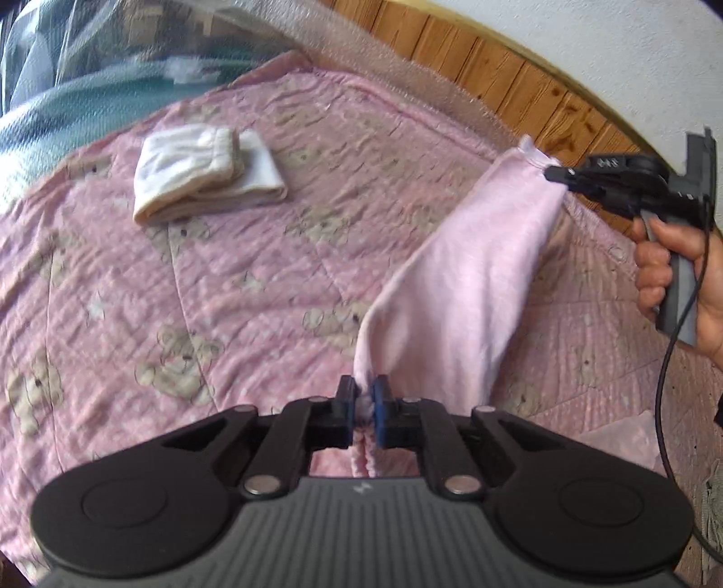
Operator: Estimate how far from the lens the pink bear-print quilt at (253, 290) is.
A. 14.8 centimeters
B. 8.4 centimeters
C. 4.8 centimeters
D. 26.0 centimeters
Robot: D
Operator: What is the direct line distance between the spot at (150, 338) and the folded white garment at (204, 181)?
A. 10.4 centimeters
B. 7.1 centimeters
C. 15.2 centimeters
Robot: C
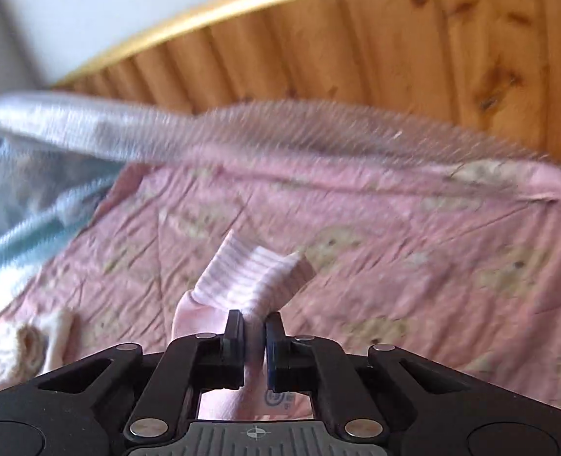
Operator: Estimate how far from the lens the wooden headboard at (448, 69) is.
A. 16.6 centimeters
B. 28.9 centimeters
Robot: B
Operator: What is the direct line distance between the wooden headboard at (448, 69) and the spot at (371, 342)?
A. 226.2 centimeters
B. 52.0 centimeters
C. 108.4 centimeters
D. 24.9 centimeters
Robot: D
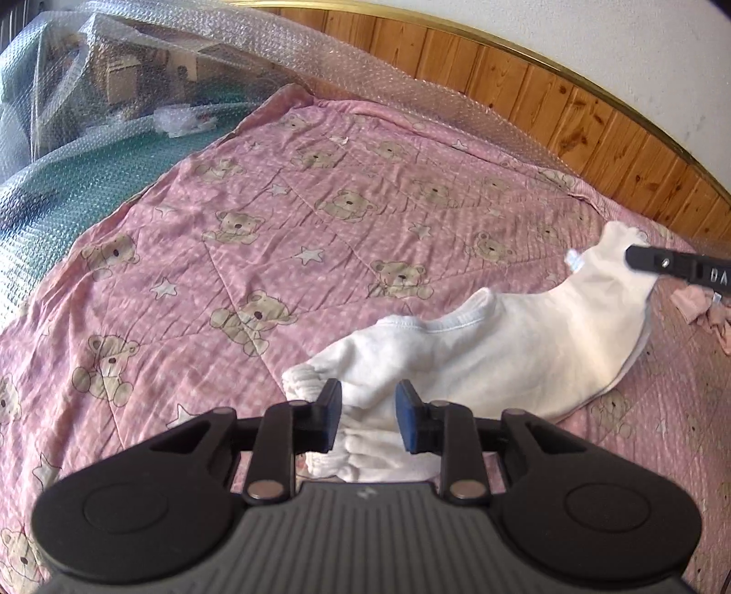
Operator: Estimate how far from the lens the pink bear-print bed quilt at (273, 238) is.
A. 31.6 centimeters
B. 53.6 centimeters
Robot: A
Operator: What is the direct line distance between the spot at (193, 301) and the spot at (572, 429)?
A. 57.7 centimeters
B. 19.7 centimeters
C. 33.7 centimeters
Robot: C
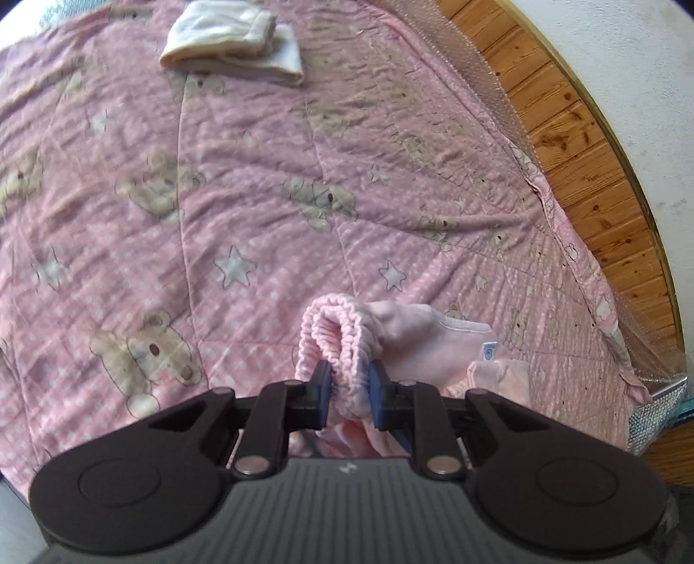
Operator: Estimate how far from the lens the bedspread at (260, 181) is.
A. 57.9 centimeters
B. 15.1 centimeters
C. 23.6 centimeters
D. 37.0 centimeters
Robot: C
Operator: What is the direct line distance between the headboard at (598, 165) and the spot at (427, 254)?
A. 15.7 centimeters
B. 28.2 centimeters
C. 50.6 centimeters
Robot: C
